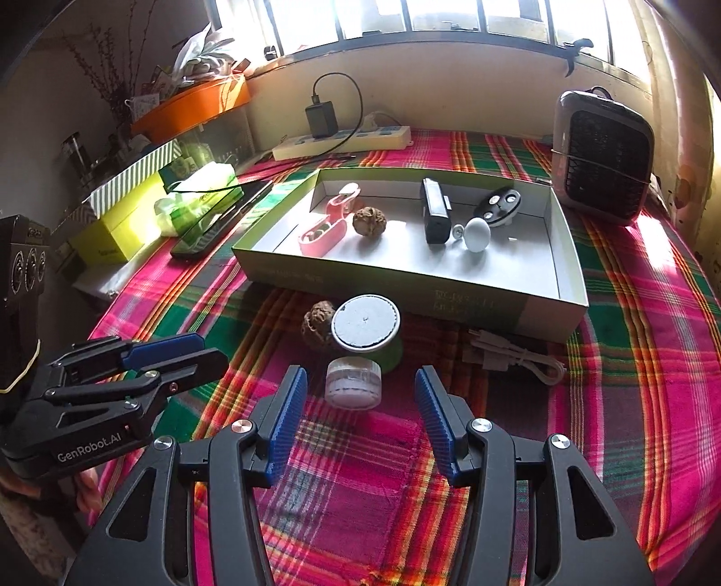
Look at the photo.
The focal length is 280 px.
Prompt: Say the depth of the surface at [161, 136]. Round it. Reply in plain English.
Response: Looking through the camera, the surface at [161, 136] is about 15 in away.

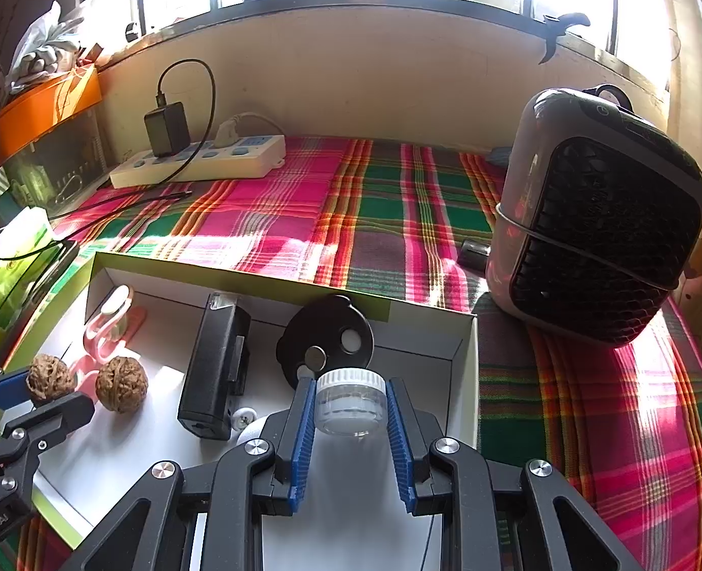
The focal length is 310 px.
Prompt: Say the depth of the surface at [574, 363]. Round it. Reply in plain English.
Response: Looking through the camera, the surface at [574, 363] is about 6 in away.

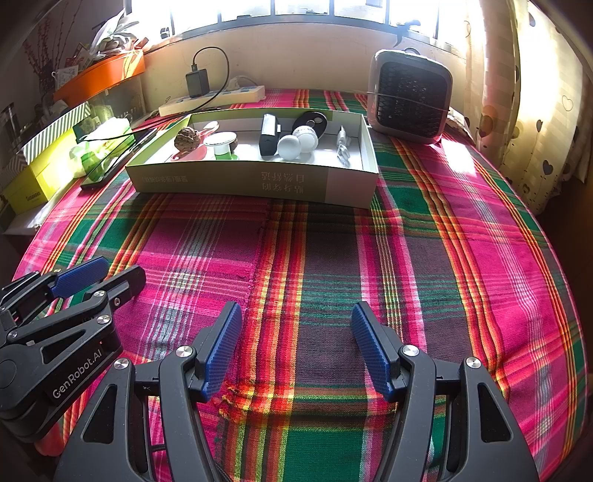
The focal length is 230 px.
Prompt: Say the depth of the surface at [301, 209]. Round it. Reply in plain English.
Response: Looking through the camera, the surface at [301, 209] is about 7 in away.

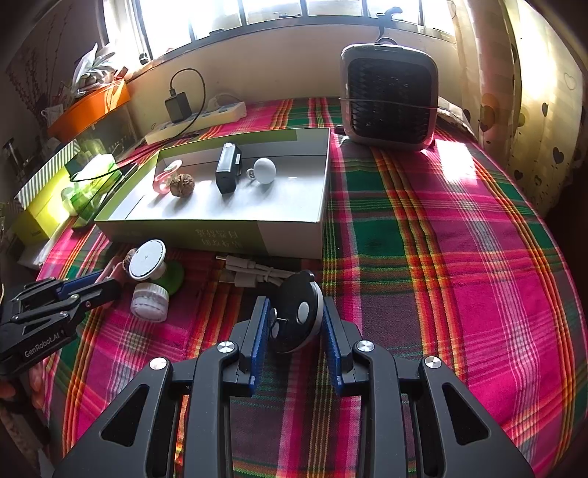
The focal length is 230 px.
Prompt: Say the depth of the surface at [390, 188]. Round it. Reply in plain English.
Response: Looking through the camera, the surface at [390, 188] is about 8 in away.

